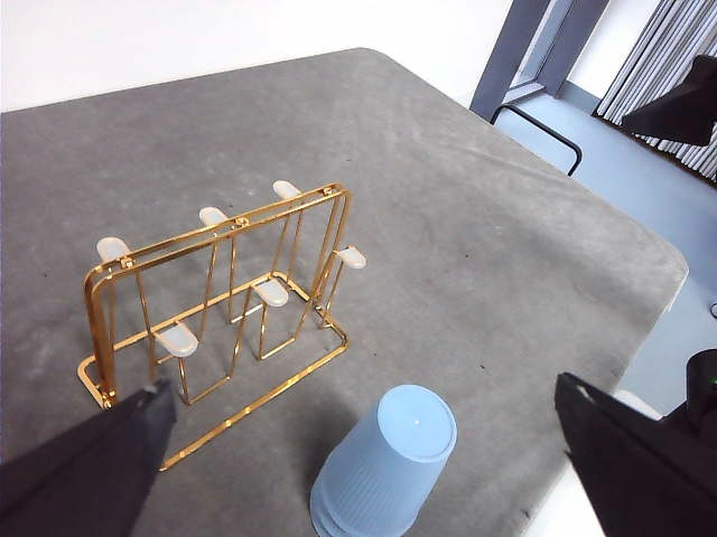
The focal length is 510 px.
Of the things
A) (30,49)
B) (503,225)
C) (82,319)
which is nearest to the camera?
(82,319)

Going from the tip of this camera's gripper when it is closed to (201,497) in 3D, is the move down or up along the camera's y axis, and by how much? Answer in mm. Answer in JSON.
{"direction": "down", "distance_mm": 159}

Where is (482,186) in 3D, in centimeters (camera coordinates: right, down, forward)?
(20.1, -14.5, 88.9)

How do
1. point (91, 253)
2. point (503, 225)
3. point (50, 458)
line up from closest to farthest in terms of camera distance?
point (50, 458)
point (91, 253)
point (503, 225)

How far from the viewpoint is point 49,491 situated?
0.081 m

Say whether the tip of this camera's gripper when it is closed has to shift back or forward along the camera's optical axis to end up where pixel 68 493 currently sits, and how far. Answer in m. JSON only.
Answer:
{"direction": "back", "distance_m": 0.037}

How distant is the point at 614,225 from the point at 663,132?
60.9cm

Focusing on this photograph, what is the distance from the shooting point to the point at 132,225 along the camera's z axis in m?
0.608

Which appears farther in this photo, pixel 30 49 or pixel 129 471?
pixel 30 49

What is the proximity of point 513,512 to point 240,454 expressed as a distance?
262mm

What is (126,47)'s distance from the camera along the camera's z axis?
2.479 feet

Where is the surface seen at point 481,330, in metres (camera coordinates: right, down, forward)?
(0.145, 0.078, 0.644)

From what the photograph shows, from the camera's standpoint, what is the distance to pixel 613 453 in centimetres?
9.7

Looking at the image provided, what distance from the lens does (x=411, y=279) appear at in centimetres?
67.8

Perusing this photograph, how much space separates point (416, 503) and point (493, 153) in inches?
29.74

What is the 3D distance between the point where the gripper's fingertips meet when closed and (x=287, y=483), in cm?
36.9

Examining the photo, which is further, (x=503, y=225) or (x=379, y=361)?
(x=503, y=225)

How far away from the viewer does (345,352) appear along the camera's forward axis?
0.564m

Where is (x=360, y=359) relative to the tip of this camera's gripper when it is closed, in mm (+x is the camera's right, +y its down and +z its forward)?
(-8, 71, 440)

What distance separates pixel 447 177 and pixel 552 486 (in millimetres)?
526

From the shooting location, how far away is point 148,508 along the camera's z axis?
406mm

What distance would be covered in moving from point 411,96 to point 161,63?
0.488 m

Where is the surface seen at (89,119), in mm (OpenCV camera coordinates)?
(-392, -212, 722)

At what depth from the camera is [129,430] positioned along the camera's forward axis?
3.99 inches

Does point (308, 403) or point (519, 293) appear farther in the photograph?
point (519, 293)

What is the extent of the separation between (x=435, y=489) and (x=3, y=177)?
60.0cm

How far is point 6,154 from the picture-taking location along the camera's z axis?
0.629 m
